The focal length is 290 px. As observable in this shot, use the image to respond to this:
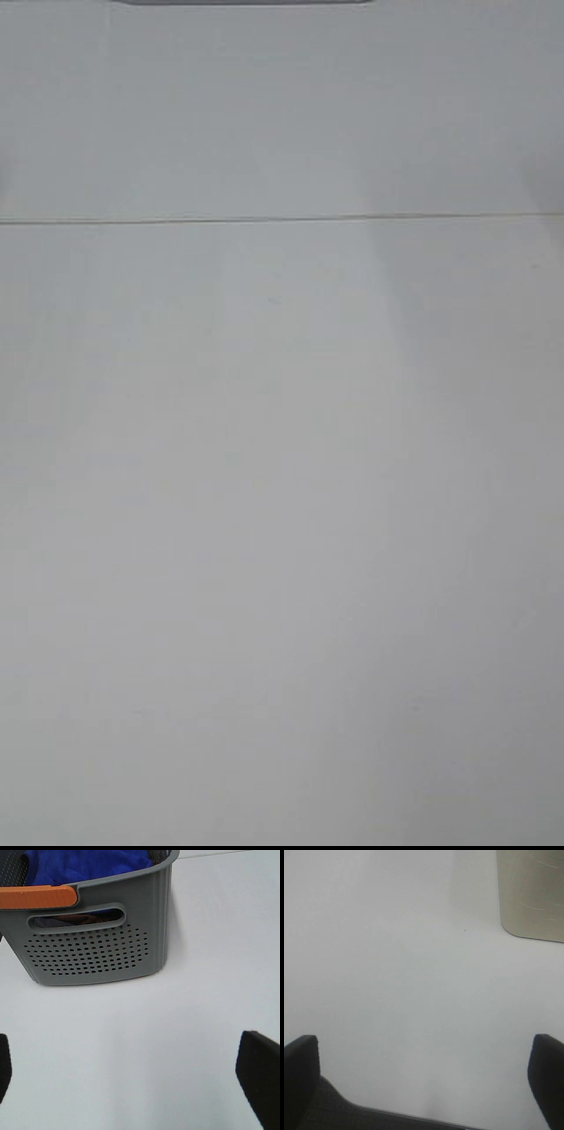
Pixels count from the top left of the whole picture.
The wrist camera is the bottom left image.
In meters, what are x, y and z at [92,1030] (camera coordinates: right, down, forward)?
(-0.069, 0.058, 0.415)

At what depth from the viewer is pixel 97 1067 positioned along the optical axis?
1.249 ft

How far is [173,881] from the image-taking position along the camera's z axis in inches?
24.62

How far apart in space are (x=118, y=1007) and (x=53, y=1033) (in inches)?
4.01

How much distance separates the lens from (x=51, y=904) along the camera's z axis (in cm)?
31.5

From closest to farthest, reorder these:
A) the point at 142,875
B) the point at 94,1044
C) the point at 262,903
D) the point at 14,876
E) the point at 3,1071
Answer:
1. the point at 3,1071
2. the point at 142,875
3. the point at 94,1044
4. the point at 14,876
5. the point at 262,903

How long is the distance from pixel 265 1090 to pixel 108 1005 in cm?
34.5

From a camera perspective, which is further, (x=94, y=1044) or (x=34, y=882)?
(x=34, y=882)

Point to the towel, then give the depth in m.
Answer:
(87,862), 0.541 m

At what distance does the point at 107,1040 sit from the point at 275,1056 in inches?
12.60

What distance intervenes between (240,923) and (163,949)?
0.182m

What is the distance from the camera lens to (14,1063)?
392 millimetres

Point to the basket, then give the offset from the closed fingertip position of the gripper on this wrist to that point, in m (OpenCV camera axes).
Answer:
(96, 949), offset (-0.053, -0.083, 0.272)

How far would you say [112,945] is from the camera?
0.392m

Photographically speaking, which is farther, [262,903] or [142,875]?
[262,903]

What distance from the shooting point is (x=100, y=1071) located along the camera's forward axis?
0.376 meters

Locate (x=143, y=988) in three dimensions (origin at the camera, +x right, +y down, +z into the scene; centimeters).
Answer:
(0.5, -0.2, 45.4)

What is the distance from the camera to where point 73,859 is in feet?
1.760

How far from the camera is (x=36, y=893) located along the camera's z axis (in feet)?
0.999
